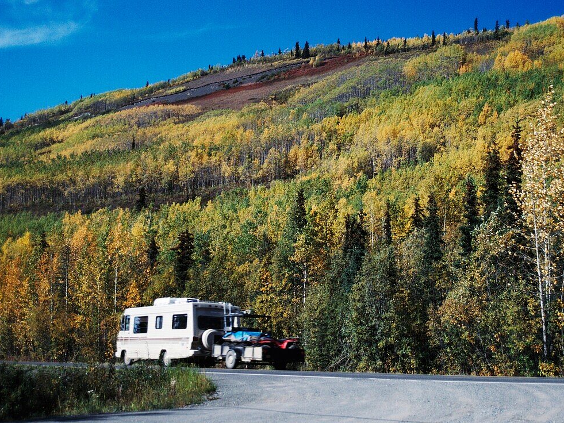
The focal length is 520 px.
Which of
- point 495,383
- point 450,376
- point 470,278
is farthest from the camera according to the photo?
point 470,278

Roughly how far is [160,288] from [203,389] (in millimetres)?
46337

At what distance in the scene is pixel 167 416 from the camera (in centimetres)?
1148

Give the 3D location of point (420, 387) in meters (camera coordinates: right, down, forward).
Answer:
(3.44, 4.37, 13.11)

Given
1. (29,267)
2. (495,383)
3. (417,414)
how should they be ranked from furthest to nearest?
1. (29,267)
2. (495,383)
3. (417,414)

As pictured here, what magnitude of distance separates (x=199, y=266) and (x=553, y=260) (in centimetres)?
4348

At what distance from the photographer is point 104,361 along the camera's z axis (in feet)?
66.2

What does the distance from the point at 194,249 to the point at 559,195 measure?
6009cm

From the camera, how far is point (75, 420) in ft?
38.4

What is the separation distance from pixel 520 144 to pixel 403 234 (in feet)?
97.4

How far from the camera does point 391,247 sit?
4432 cm

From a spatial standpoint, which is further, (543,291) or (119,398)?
(543,291)

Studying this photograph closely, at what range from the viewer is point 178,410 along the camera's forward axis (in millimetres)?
12732

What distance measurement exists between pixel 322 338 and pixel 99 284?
79.7 feet

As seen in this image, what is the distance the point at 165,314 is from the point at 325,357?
18533 millimetres

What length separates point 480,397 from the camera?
11418 millimetres

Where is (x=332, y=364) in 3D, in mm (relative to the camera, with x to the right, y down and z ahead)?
(4069, 12435, 42825)

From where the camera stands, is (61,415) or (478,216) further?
(478,216)

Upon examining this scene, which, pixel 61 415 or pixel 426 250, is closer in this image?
pixel 61 415

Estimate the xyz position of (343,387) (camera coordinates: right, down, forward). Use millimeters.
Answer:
(1623, 4639, 13889)

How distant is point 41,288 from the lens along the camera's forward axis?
65.8 m

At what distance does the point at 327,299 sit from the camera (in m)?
44.4

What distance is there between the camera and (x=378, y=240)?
250 feet
